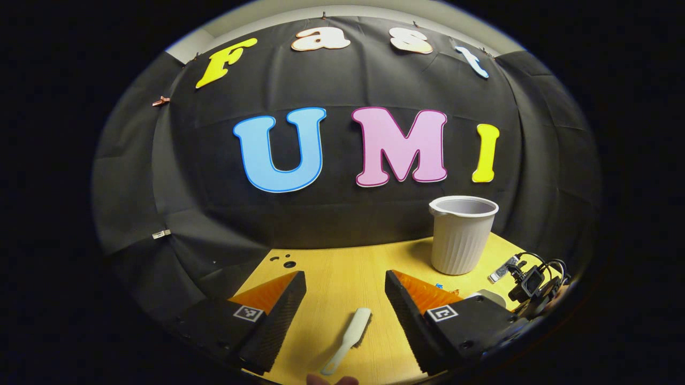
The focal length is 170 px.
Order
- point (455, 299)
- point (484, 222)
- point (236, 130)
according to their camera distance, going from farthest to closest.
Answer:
point (236, 130) > point (484, 222) > point (455, 299)

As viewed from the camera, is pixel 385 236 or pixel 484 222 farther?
pixel 385 236

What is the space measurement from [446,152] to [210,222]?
1015 millimetres

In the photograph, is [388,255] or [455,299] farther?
[388,255]

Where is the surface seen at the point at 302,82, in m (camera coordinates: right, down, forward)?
(-0.127, -0.419, 0.427)

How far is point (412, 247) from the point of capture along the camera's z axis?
663mm

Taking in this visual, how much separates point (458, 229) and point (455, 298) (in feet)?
1.304

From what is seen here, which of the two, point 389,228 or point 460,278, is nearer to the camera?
point 460,278

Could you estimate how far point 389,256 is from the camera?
62.6 centimetres

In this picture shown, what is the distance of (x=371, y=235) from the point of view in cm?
64.4

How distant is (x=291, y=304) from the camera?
0.105m

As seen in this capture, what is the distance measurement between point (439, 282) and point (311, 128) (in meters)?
0.689

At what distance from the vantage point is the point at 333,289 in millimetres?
467

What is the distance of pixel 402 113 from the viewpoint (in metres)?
0.470

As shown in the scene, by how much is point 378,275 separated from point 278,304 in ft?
1.710

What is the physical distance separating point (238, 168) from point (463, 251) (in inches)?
31.59

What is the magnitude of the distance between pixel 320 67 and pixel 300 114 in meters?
0.208

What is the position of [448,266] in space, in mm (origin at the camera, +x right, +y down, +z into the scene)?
(346, 260, 433)

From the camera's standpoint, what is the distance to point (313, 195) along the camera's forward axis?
1.910 feet

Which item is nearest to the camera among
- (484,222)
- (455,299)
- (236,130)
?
(455,299)

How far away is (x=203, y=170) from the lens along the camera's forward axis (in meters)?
0.524

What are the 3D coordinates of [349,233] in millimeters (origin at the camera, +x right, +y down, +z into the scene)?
(32, 165, 640)

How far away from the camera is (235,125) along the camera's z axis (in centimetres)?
47.0
